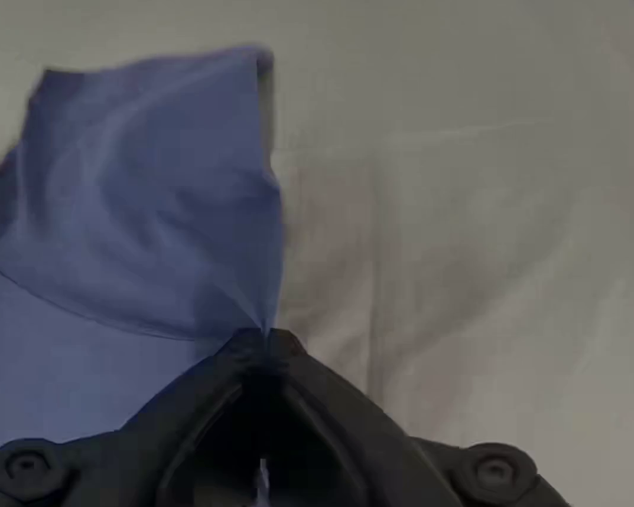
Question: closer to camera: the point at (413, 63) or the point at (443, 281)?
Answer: The point at (443, 281).

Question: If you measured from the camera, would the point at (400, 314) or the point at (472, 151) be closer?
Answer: The point at (400, 314).

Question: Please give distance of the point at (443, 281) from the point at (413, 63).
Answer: 0.135 m.

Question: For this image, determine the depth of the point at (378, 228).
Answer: 0.147 m.

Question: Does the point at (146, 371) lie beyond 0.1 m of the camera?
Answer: Yep.

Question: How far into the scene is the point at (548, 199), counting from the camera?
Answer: 0.154 m.

